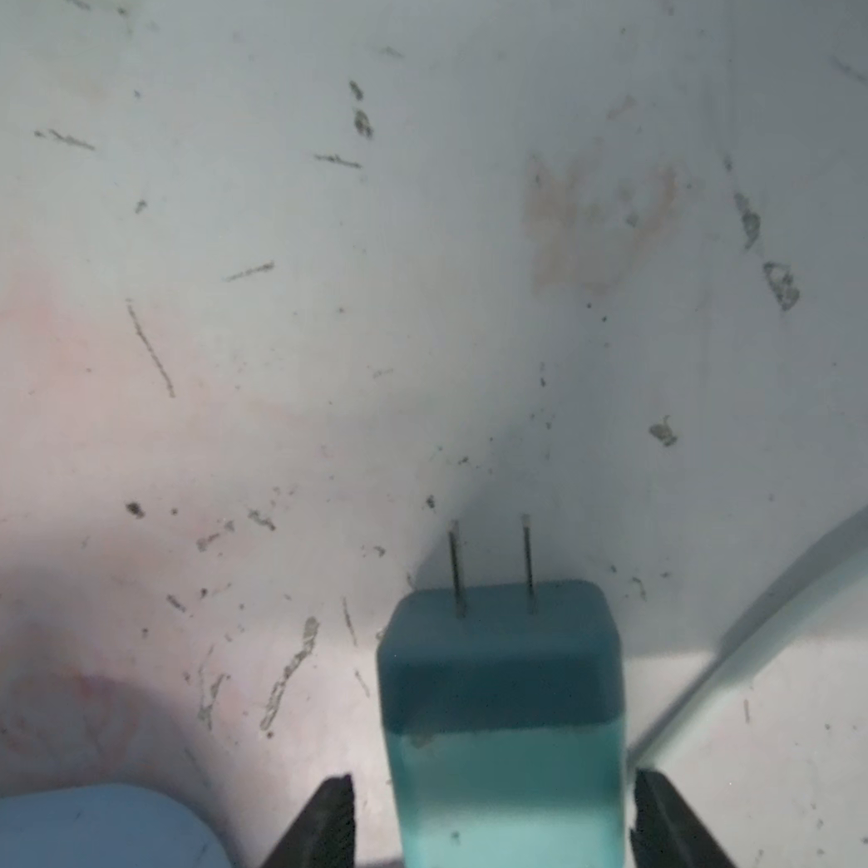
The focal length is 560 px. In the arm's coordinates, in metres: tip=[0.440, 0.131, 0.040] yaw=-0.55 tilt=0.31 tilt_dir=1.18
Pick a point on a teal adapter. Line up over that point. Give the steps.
Teal adapter: at (502, 741)
Where the gripper would land: (483, 796)
Gap right in the image ≈ 0.003 m
Gap up in the image ≈ 0.010 m
Image right, in the arm's axes = (cos(yaw), sin(yaw)) = (cos(-0.55), sin(-0.55)) = (0.853, -0.523)
Image up, in the arm's axes = (-sin(yaw), cos(yaw)) = (0.523, 0.853)
Move = gap right × image right + gap up × image up = 0.003 × (0.853, -0.523) + 0.010 × (0.523, 0.853) = (0.008, 0.007) m
Target = tip + move = (0.440, 0.131) + (0.008, 0.007) = (0.448, 0.138) m
Length of the move = √(0.008² + 0.007²) = 0.011 m
Already lined up (within 0.02 m)? 0.011 < 0.02, so yes
